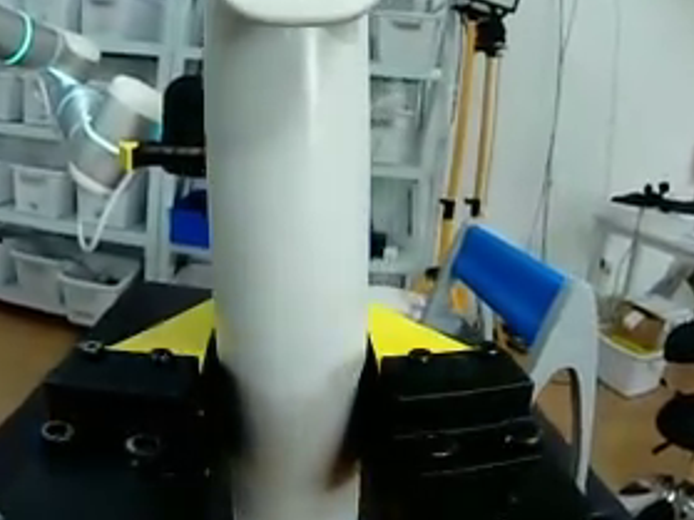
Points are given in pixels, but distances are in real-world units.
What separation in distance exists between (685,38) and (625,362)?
2.153m

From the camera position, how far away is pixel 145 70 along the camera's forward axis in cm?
232.3

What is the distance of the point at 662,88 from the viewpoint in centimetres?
280.9

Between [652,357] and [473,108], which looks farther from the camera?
[473,108]

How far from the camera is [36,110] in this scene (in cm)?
204.8

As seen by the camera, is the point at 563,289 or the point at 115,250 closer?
the point at 563,289

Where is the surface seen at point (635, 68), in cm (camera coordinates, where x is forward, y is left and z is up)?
(275.6, -182.8, 105.0)

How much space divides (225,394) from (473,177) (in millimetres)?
2743

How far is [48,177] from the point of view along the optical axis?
2.083m

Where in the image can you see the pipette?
(289, 105)

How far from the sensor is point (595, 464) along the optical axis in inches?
69.29

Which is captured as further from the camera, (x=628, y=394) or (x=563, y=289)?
(x=628, y=394)

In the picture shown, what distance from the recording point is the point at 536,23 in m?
2.615

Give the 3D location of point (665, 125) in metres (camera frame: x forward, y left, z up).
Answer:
(2.874, -2.079, 0.711)

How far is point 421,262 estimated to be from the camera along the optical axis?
2342 mm

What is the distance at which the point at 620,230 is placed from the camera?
2.445 m

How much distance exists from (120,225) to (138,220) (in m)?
0.101

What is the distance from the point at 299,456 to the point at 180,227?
2.180 metres
